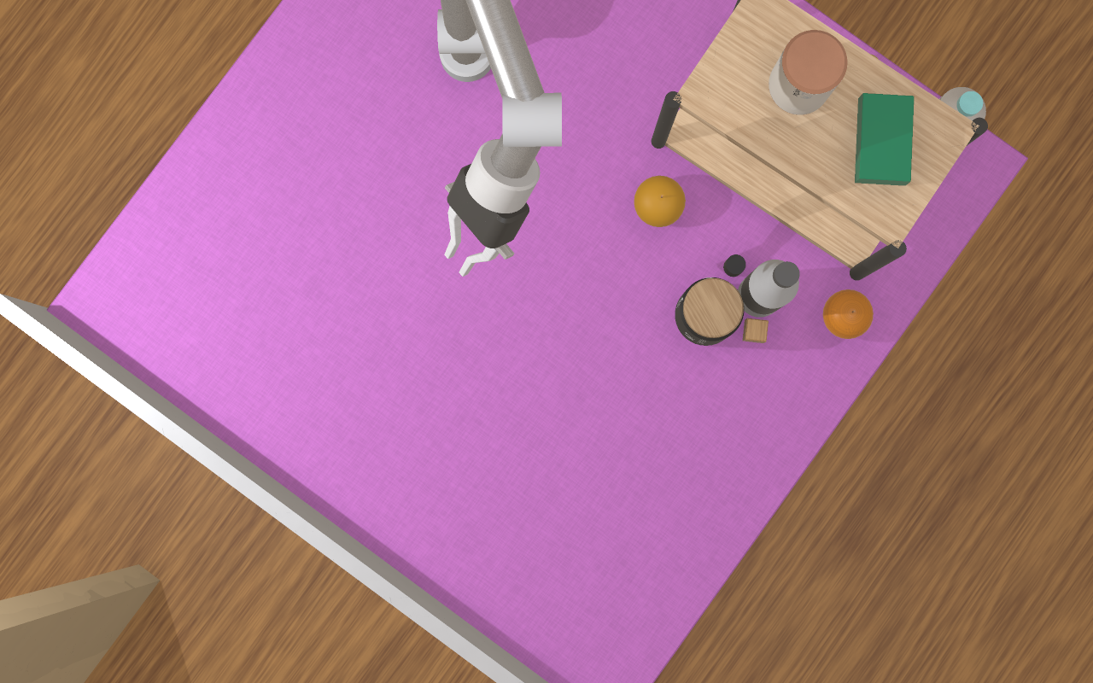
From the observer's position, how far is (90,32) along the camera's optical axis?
264.0 cm

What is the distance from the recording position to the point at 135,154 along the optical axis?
262.3cm

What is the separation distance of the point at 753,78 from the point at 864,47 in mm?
317

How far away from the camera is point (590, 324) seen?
198.7 centimetres

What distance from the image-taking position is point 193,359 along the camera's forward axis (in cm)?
198.4

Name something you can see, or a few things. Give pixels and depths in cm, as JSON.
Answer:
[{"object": "bottle", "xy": [769, 287], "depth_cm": 181.3}, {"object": "cap", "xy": [734, 265], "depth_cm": 196.4}]

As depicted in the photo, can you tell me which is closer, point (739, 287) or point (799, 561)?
point (739, 287)

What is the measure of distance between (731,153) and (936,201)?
0.287m

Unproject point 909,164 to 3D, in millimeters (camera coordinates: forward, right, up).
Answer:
(1738, 428, 209)

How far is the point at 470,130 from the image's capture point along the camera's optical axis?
6.589 ft

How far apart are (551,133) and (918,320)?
50.14 inches

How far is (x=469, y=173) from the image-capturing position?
1.603 meters

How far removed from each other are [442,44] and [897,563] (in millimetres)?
1266

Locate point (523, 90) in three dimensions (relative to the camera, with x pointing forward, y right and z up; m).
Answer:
(1.516, -0.023, 0.259)

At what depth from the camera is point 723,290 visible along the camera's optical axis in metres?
1.887

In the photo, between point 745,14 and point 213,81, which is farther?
point 213,81

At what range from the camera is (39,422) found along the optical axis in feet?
8.482

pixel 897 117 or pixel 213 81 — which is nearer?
pixel 897 117
